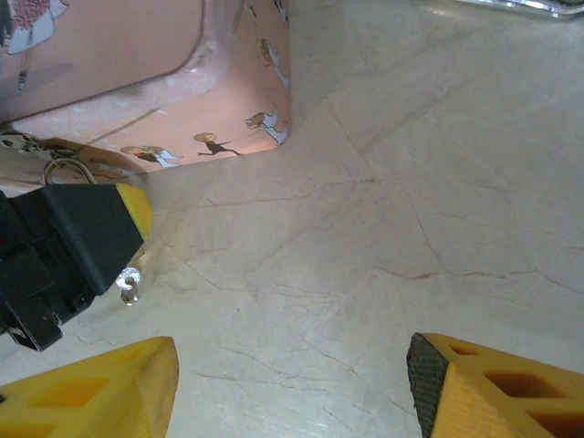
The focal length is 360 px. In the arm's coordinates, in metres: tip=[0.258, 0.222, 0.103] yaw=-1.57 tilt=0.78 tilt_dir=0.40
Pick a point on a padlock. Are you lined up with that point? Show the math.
Padlock: pixel (64, 168)
Spot straight below the gripper: (359, 333)
Error right in the picture ≈ -0.154 m
Error up in the picture ≈ 0.092 m
Picture right, in the arm's axes = (cos(yaw), sin(yaw)) = (cos(-1.57), sin(-1.57)) = (0.001, -1.000)
Picture up, in the arm's axes = (-sin(yaw), cos(yaw)) = (1.000, 0.001)
Move = error right * picture right + error up * picture up = -0.154 * (0.001, -1.000) + 0.092 * (1.000, 0.001) = (0.092, 0.154) m
Target = tip + move = (0.258, 0.222) + (0.092, 0.154) = (0.350, 0.376) m
Distance to move = sqrt(0.092^2 + 0.154^2) = 0.179 m
Lined up (within 0.02 m)? 0.179 >= 0.02, so no
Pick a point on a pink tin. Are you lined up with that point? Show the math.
Pink tin: pixel (229, 101)
Spot straight below the gripper: (359, 333)
Error right in the picture ≈ -0.040 m
Error up in the picture ≈ 0.101 m
Picture right, in the arm's axes = (cos(yaw), sin(yaw)) = (cos(-1.57), sin(-1.57)) = (0.001, -1.000)
Picture up, in the arm's axes = (-sin(yaw), cos(yaw)) = (1.000, 0.001)
Move = error right * picture right + error up * picture up = -0.040 * (0.001, -1.000) + 0.101 * (1.000, 0.001) = (0.101, 0.040) m
Target = tip + move = (0.258, 0.222) + (0.101, 0.040) = (0.359, 0.262) m
Distance to move = sqrt(0.101^2 + 0.040^2) = 0.109 m
Lined up (within 0.02 m)? 0.109 >= 0.02, so no
